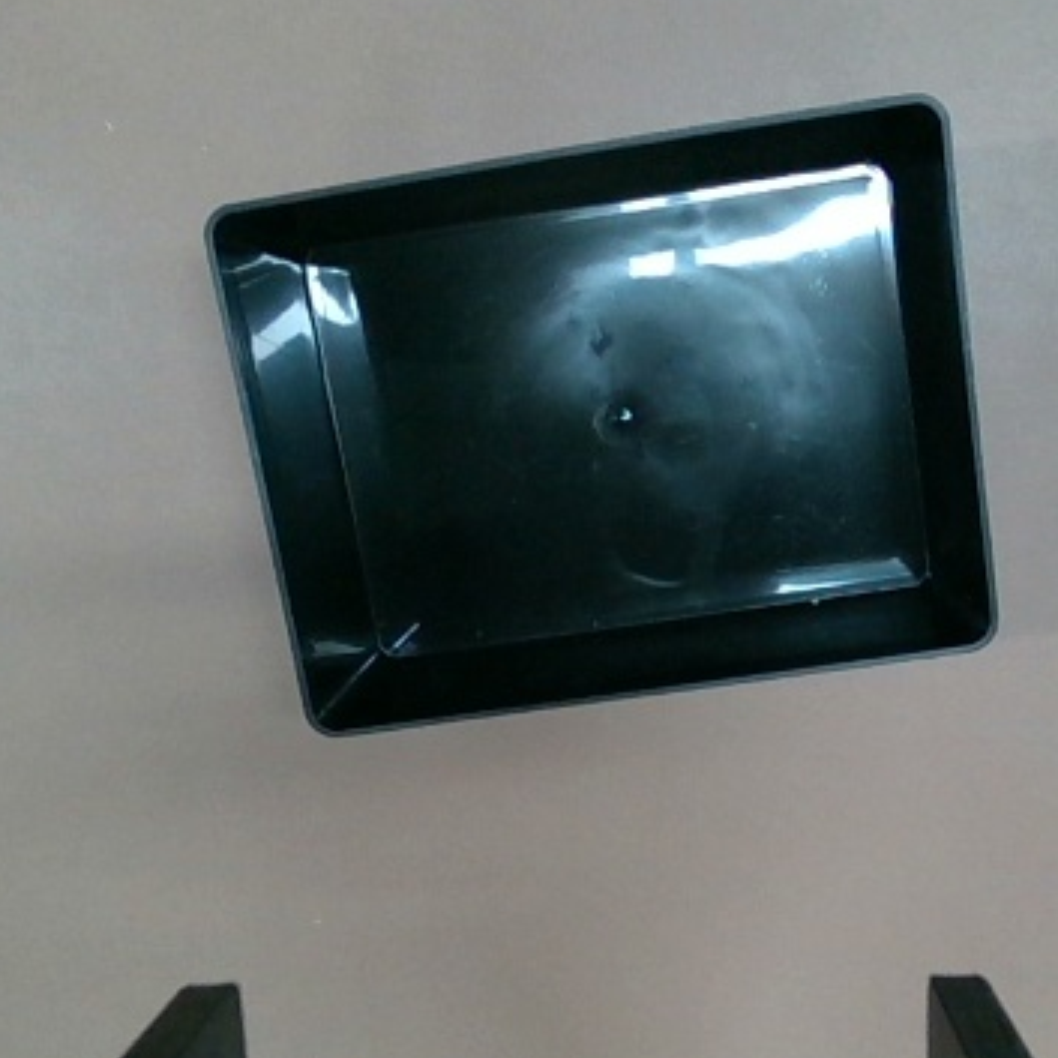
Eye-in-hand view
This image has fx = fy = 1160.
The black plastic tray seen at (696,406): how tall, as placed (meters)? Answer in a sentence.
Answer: In this pose, the height of the black plastic tray seen at (696,406) is 0.078m.
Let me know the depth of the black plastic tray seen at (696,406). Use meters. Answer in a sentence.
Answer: Looking through the camera, the black plastic tray seen at (696,406) is about 0.606m away.
